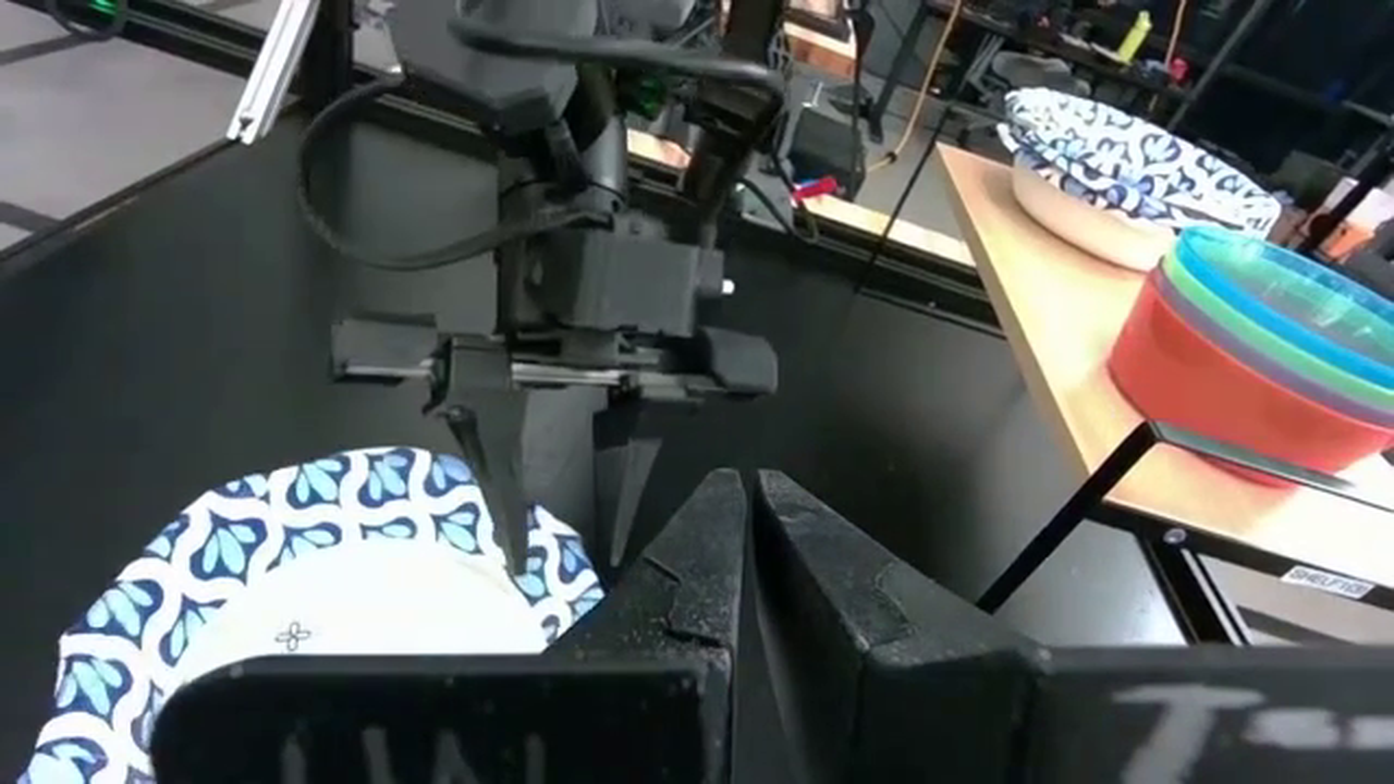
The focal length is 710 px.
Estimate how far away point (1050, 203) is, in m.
0.444
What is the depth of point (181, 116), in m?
0.568
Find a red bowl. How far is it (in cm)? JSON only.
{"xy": [1183, 382], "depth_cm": 29.3}
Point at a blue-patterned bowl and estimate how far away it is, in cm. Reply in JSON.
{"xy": [1135, 170], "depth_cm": 40.7}
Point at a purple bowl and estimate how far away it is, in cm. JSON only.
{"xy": [1270, 369], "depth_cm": 26.4}
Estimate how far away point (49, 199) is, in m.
0.445
